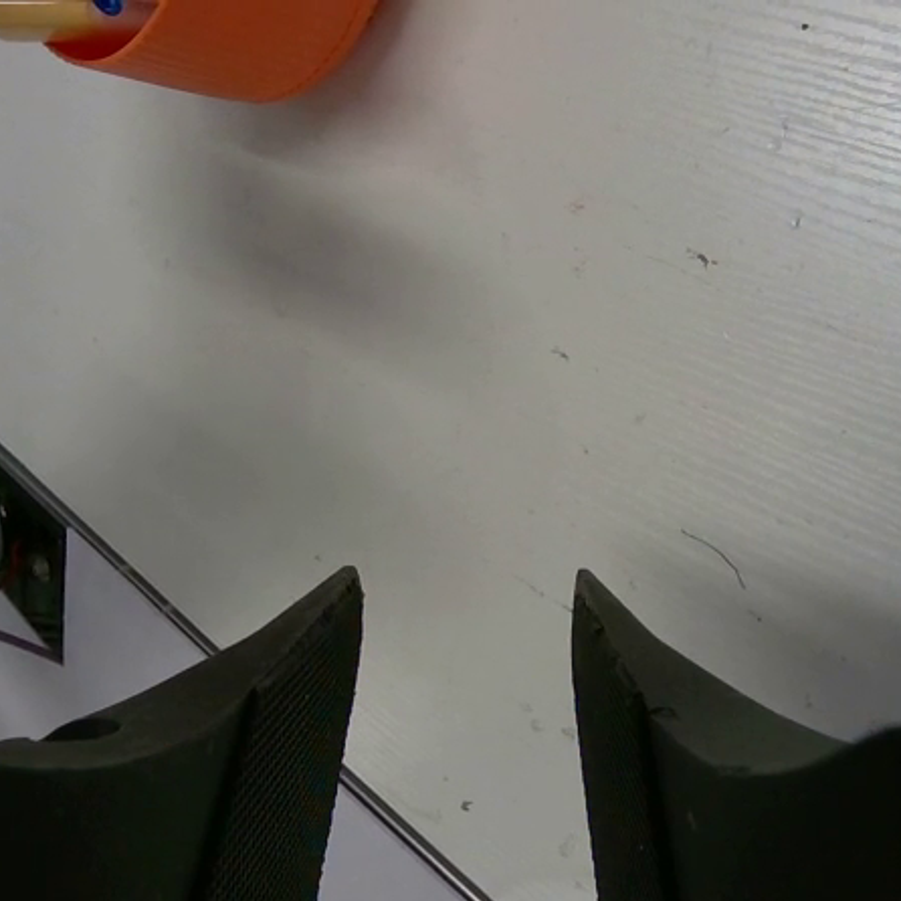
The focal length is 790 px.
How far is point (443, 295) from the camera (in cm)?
32.2
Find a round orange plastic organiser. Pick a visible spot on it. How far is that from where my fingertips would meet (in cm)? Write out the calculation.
Where the fingertips would meet: at (465, 585), depth ~ 14.9 cm
Round orange plastic organiser: at (223, 49), depth ~ 27.6 cm
Forward = object depth - fingertip depth = 27.6 - 14.9 = 12.7 cm
Right of the fingertips ~ -9.1 cm
Down from the fingertips ~ -17.4 cm
Distance = sqrt(forward**2 + right**2 + down**2) = sqrt(12.7**2 + (-9.1)**2 + (-17.4)**2) = 23.4 cm
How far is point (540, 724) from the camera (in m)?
0.33
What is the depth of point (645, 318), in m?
0.27
